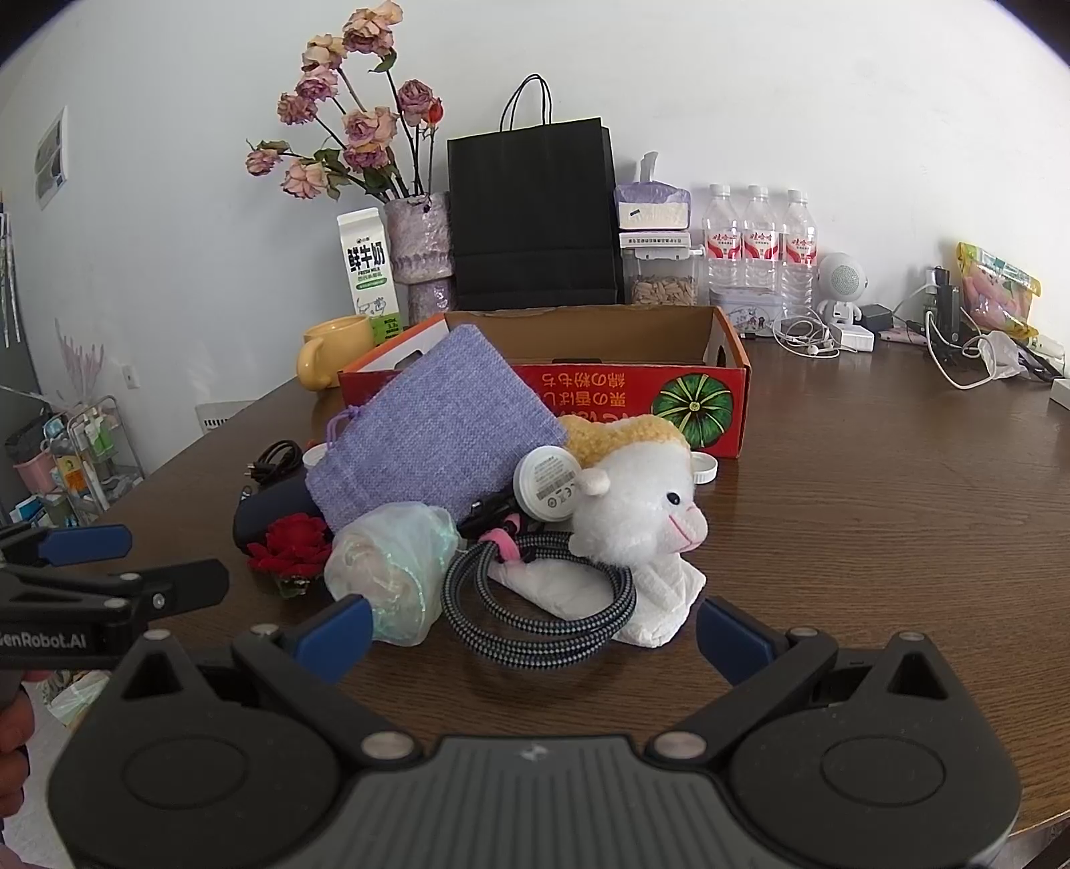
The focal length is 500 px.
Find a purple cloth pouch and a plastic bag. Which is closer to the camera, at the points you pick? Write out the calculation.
Purple cloth pouch: pixel (443, 436), depth ≈ 27.6 cm
Plastic bag: pixel (392, 556), depth ≈ 20.3 cm
Depths: 20.3 < 27.6
Closer to the camera: plastic bag
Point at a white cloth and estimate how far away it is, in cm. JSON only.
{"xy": [566, 589], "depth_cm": 23.9}
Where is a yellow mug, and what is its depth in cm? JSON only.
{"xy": [332, 345], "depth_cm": 57.0}
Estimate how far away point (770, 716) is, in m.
0.063
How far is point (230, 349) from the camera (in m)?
1.078
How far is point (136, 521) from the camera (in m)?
0.359
